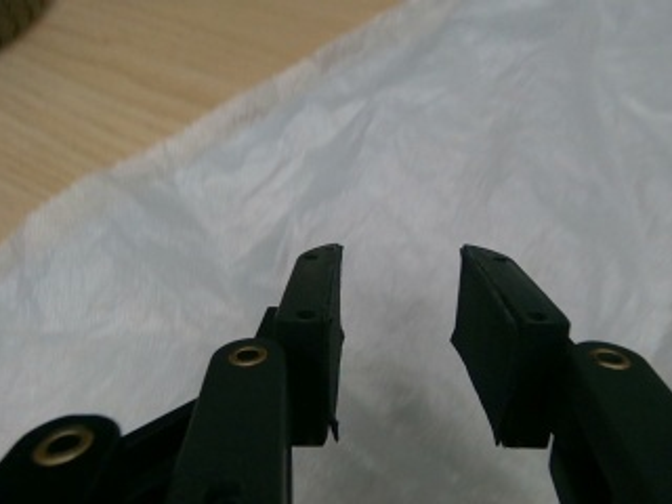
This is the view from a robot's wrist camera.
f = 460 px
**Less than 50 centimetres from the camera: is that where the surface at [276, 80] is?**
Yes.

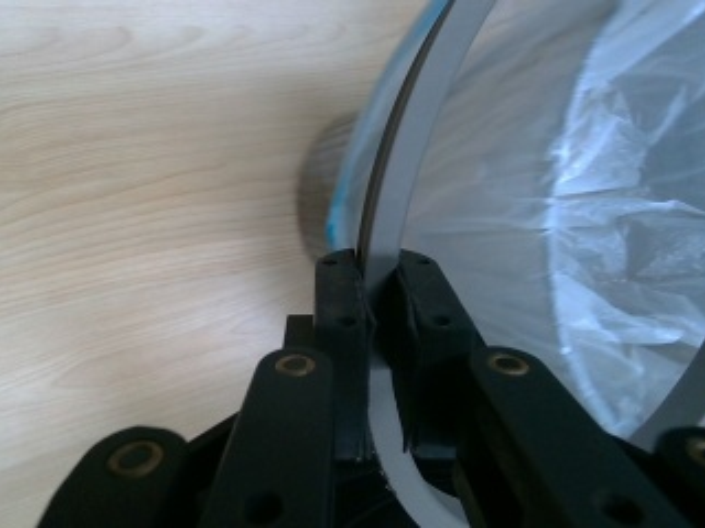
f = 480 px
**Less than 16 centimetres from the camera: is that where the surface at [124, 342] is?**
No.

